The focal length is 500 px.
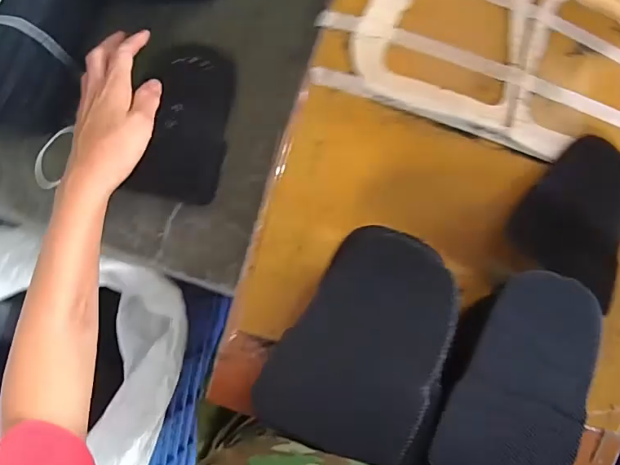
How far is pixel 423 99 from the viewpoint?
389mm

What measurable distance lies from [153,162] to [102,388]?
0.31 metres

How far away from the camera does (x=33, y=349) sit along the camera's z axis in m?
0.31

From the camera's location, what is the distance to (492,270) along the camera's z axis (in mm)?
377

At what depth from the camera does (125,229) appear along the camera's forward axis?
1.443 feet

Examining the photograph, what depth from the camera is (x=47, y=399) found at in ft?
1.02

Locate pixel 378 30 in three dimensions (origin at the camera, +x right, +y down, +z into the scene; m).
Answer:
(0.058, -0.171, 0.397)

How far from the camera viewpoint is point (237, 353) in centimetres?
39.2

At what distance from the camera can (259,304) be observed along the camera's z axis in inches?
15.44

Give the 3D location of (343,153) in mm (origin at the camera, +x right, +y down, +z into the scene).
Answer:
(26, -63, 394)

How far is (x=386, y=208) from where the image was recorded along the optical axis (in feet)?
1.26

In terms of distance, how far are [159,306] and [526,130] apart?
390 mm

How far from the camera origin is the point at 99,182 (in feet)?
1.12

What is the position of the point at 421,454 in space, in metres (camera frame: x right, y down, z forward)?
(0.074, 0.144, 0.301)
